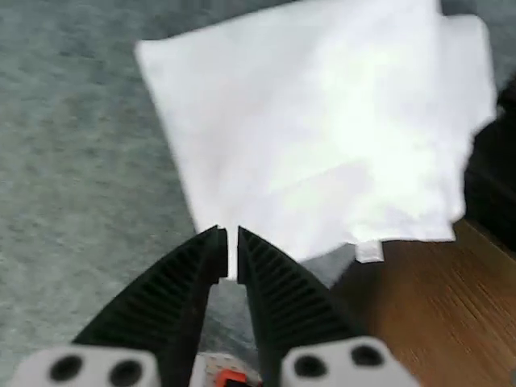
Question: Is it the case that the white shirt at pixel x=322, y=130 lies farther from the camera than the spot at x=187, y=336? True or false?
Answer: True

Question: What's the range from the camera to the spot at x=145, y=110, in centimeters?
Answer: 21.4 centimeters

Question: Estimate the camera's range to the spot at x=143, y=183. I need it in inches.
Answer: 9.1 inches

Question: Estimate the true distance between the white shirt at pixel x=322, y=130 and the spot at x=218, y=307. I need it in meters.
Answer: 0.147 meters

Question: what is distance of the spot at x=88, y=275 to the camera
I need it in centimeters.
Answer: 26.0 centimeters

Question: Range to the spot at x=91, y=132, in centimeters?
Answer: 22.0 centimeters

